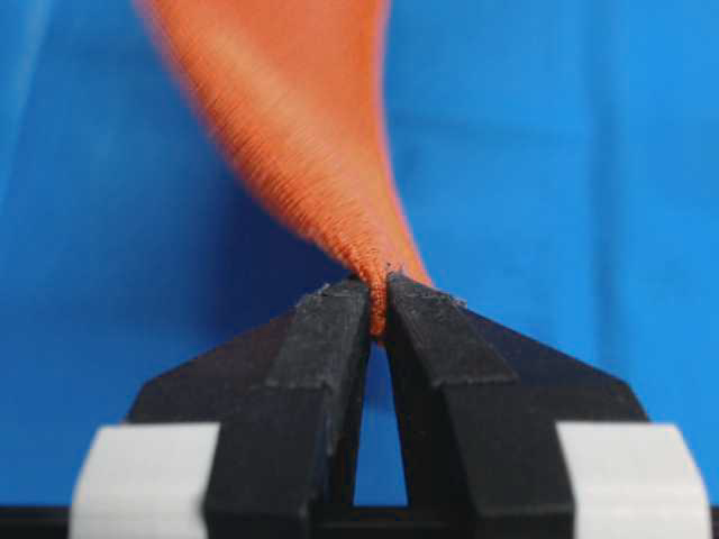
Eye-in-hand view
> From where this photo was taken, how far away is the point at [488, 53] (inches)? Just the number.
14.1
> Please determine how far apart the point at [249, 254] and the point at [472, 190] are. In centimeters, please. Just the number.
10.8
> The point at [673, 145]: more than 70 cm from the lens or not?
nope
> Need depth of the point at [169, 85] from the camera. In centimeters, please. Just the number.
35.2
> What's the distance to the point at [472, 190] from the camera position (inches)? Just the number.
13.3
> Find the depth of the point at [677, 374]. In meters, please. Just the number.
0.314
